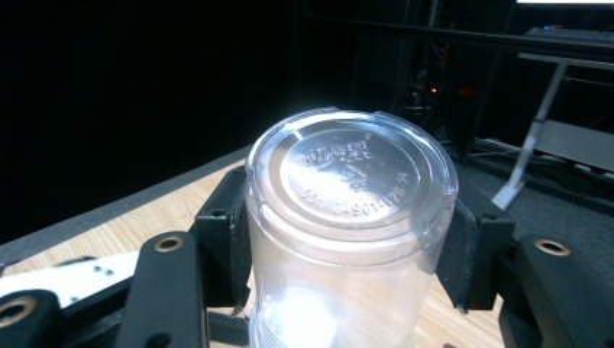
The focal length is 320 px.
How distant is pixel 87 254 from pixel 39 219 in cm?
63.3

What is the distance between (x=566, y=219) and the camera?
1.41m

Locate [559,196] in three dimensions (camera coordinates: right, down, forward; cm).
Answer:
(126.4, 11.4, 155.9)

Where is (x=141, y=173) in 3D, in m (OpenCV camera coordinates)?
(-0.563, -0.001, 1.068)

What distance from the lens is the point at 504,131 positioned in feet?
6.20

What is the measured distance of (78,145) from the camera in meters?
0.90

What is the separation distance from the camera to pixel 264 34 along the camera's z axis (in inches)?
48.94

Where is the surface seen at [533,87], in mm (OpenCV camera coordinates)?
(1228, -464, 1689)

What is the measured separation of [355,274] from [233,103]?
125.5 centimetres

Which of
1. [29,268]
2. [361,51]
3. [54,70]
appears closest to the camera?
[29,268]

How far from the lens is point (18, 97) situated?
766mm

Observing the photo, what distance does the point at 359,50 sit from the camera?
56.16 inches

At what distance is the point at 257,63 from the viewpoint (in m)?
1.27

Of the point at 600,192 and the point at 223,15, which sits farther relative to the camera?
the point at 600,192

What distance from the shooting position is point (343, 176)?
78 mm

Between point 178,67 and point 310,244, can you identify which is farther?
point 178,67

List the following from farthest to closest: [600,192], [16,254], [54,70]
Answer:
[600,192] → [16,254] → [54,70]

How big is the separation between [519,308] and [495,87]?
210.3 centimetres

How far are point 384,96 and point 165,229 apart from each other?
4.105 feet

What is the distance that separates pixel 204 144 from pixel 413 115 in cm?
116.2

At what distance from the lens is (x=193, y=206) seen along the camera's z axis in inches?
21.42

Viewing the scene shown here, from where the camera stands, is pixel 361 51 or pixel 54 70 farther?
pixel 361 51

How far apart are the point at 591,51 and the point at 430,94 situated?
116.3cm
